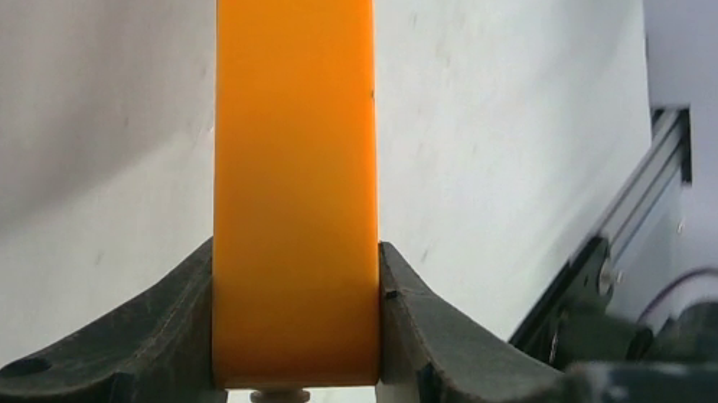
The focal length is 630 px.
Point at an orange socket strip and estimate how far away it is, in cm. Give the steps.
Location: (294, 88)
Edge pixels: (215, 171), (377, 171)
Span in the image = 377 - 215 = 162 px
Real span ≈ 3.0 cm
Distance = focal length × real span / span in the image = 630 × 3.0 / 162 = 11.7 cm
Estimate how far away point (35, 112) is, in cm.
19.2
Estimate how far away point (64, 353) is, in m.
0.080
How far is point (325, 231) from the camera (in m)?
0.116
